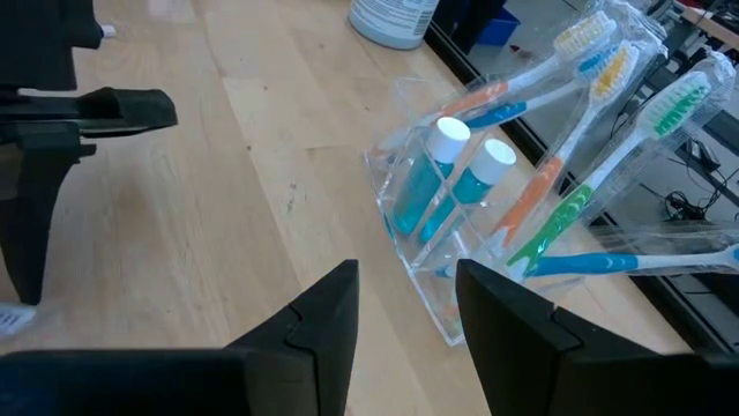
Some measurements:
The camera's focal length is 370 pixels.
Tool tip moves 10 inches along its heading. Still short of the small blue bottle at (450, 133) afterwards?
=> No
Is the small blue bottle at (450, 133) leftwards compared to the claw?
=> No
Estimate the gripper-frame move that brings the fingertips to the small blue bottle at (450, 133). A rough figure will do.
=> Right: 4 centimeters, then up: 2 centimeters, then forward: 13 centimeters
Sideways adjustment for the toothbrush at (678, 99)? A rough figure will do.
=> Right: 12 centimeters
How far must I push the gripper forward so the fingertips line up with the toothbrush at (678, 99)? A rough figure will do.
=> 7 centimeters
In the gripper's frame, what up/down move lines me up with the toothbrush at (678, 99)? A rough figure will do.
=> Up: 4 centimeters
